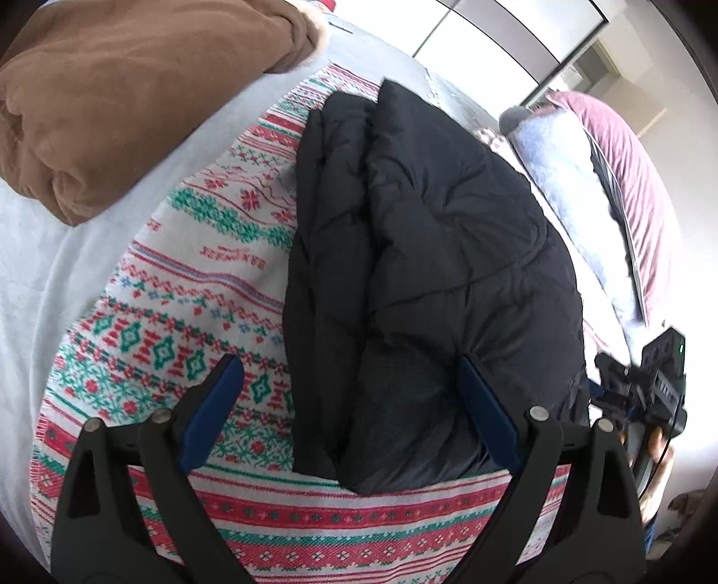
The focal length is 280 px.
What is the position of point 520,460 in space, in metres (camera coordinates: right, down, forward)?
(0.047, 0.048, 0.053)

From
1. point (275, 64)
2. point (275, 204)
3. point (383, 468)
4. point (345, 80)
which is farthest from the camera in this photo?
point (345, 80)

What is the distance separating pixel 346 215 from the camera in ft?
0.443

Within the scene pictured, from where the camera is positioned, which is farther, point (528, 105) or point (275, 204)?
point (528, 105)

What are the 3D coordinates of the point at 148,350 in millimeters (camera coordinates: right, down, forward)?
(-89, 29, 98)

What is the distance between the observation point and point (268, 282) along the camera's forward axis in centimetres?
15.2

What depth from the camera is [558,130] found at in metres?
0.351

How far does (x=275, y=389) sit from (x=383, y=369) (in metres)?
0.062

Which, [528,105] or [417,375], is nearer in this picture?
[417,375]

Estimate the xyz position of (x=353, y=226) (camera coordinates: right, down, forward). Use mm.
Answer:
(2, -29, 133)

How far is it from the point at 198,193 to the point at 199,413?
0.131m

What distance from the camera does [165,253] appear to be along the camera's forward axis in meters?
0.123

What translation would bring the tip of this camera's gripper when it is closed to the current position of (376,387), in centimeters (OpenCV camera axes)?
(1.1, 0.3, -3.3)

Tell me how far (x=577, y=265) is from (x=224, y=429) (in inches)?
25.87

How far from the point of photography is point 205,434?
0.068 m

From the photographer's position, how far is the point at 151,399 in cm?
9.1

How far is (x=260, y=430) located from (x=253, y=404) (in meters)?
0.013

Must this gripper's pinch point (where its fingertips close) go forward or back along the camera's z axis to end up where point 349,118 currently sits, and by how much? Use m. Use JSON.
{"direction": "forward", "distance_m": 0.038}

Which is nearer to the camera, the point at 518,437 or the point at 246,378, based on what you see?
the point at 518,437

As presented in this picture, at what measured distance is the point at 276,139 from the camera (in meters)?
0.215

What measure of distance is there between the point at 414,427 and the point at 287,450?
6.7 centimetres

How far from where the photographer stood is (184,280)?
123 mm

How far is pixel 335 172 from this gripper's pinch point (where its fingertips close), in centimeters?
9.7

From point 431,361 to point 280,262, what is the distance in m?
0.102

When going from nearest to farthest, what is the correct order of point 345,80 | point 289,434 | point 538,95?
point 289,434 < point 345,80 < point 538,95

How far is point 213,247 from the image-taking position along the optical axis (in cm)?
14.2

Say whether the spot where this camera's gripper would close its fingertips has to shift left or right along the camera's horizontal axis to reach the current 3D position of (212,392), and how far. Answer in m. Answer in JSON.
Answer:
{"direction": "left", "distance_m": 0.044}
